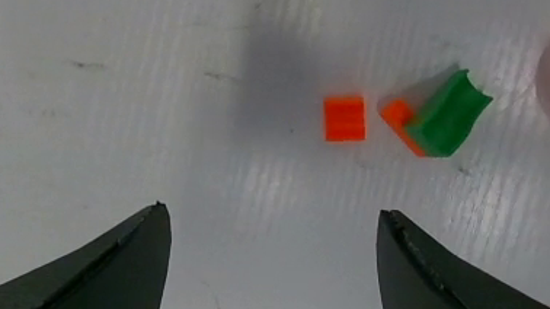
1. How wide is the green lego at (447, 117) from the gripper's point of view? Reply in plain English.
The green lego at (447, 117) measures 0.8 inches across.
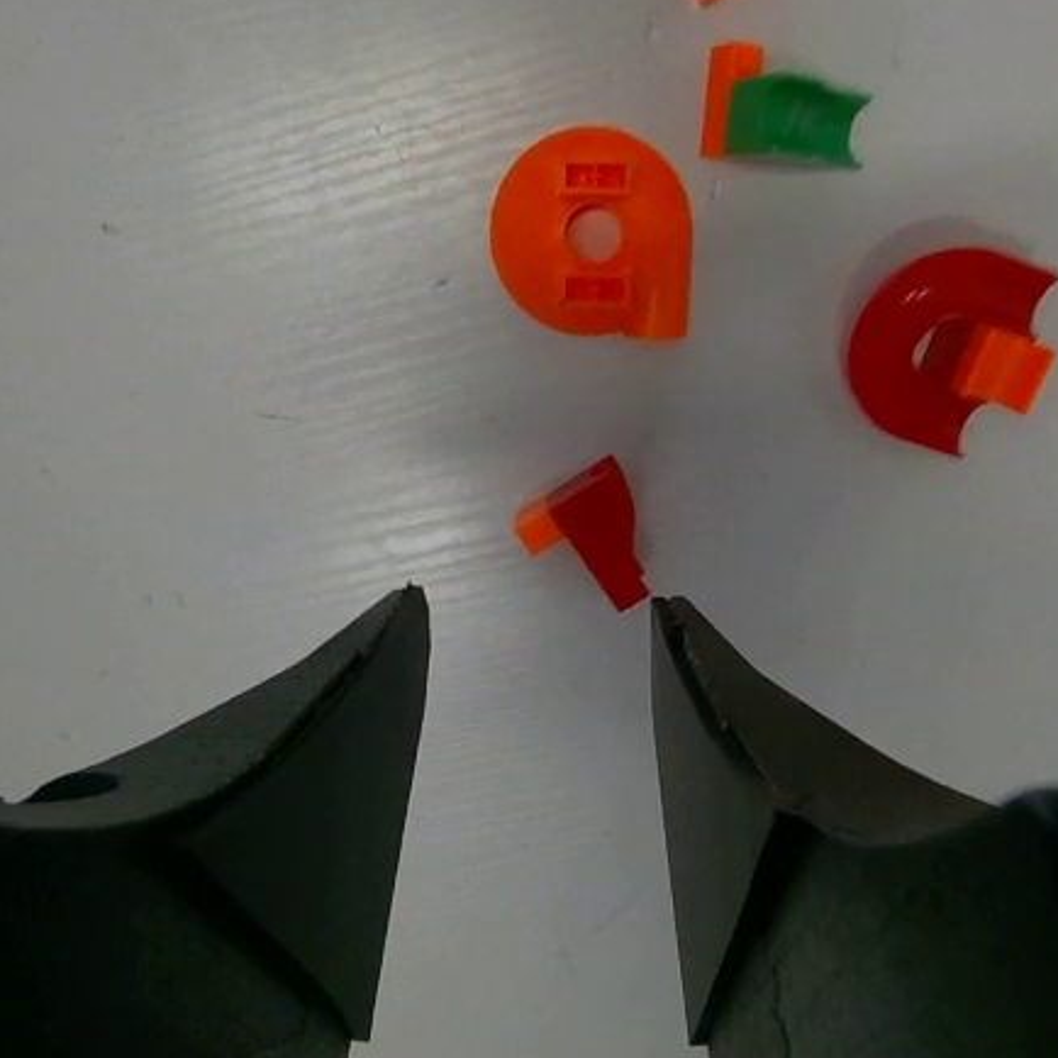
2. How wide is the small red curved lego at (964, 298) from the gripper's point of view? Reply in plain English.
The small red curved lego at (964, 298) measures 1.6 inches across.
